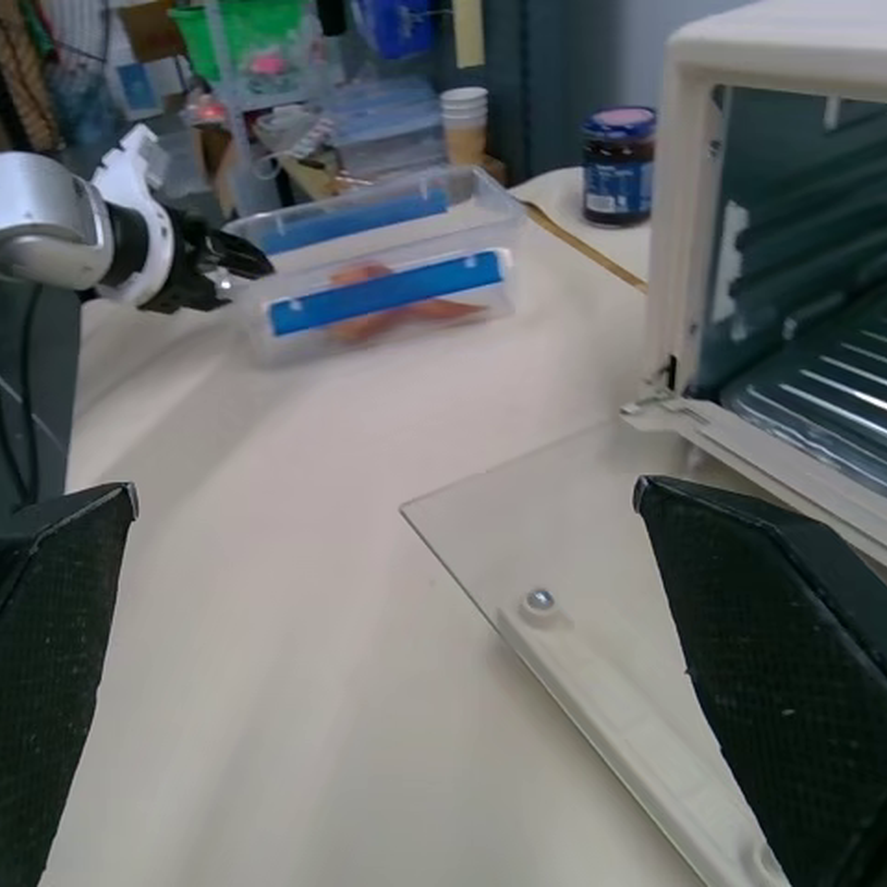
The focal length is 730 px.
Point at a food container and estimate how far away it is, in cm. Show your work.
Position in the image: (401, 257)
Edge pixels: (230, 295), (517, 231)
Size in the image = sqrt((517 - 230)^2 + (295 - 231)^2) = 294 px
True size ≈ 19.1 cm
Depth = focal length * true size / size in the image = 730 * 19.1 / 294 = 47.4 cm
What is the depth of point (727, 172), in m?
0.28
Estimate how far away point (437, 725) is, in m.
0.26
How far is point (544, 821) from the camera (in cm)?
22.8
